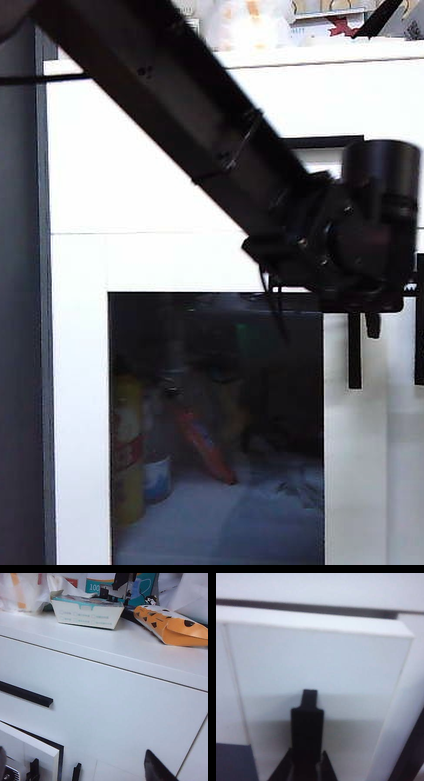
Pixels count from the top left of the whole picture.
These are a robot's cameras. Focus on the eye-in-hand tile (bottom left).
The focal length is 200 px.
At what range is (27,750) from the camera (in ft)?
1.341

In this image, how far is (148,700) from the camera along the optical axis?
27.7 centimetres

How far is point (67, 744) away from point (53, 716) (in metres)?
0.064

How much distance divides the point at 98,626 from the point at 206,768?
278 mm

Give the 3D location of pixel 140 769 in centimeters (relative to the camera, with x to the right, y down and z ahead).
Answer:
(6.1, 15.3, 33.4)

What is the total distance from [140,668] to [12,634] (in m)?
0.203

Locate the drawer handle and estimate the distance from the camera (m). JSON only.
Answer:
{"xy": [14, 691], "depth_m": 0.336}

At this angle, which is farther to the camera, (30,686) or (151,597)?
(151,597)

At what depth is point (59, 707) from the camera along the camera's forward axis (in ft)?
1.100

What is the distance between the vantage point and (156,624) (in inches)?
12.54

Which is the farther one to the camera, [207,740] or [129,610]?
[129,610]

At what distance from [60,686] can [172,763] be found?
210 mm

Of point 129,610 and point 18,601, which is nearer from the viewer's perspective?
point 18,601

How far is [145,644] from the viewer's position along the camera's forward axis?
321 millimetres

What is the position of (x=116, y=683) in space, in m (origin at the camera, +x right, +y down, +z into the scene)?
(0.018, 0.010, 0.281)

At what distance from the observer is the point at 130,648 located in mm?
295

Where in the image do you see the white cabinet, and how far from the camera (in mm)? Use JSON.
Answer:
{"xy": [125, 702], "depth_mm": 290}

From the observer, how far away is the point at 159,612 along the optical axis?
0.334m

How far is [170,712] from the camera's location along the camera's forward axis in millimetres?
275
